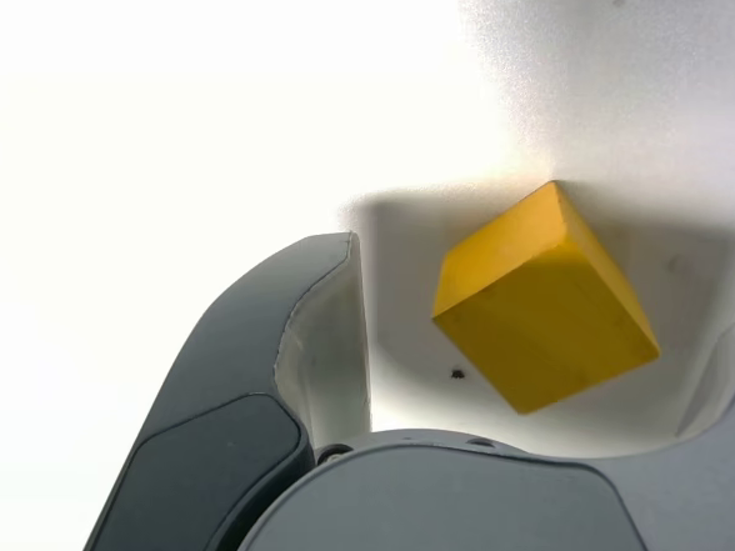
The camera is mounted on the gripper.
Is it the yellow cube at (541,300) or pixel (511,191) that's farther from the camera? Pixel (511,191) is further away.
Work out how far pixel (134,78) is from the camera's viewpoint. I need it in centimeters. Pixel (134,78) sits about 15.6cm away.
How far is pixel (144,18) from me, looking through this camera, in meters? I'd estimate 0.146m.
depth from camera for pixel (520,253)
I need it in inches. Looks like 4.7in.
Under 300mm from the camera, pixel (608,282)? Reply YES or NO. YES
